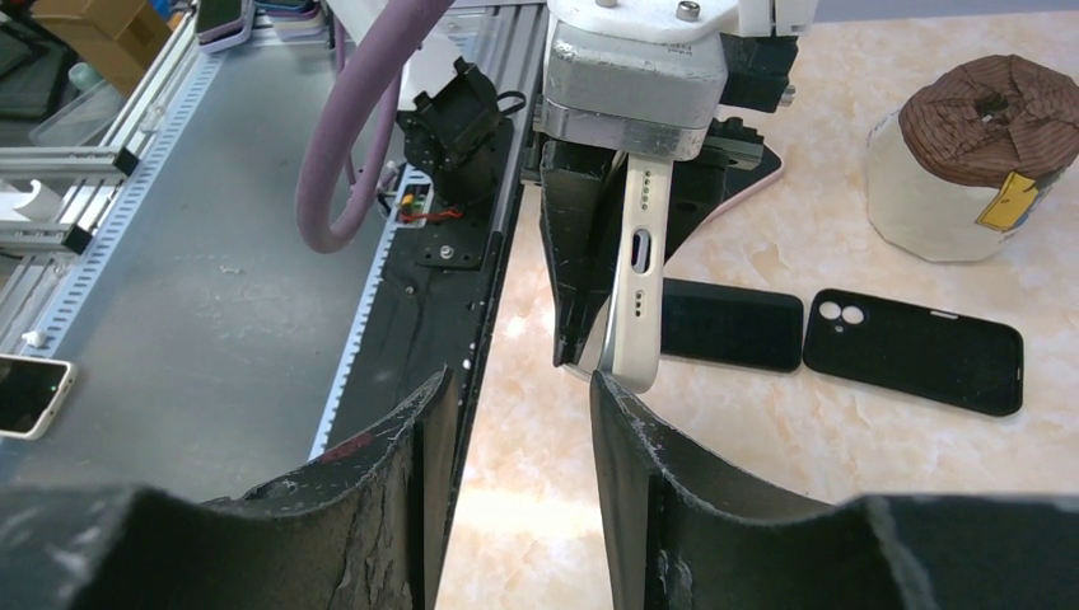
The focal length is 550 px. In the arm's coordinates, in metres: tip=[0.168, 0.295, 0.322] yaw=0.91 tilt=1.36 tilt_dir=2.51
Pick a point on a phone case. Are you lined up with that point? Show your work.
Phone case: pixel (926, 352)
Spot straight below the gripper: (590, 525)
Error right in the picture ≈ 0.274 m
Error up in the picture ≈ 0.122 m
Picture right, in the arm's axes = (cos(yaw), sin(yaw)) = (cos(0.91), sin(0.91)) = (0.614, 0.790)
Picture up, in the arm's axes = (-sin(yaw), cos(yaw)) = (-0.790, 0.614)
Move = error right × picture right + error up × picture up = 0.274 × (0.614, 0.790) + 0.122 × (-0.790, 0.614) = (0.072, 0.291) m
Target = tip + move = (0.168, 0.295) + (0.072, 0.291) = (0.240, 0.586) m
Distance to move = √(0.072² + 0.291²) = 0.300 m
Lined up (within 0.02 m)? 0.300 ≥ 0.02, so no
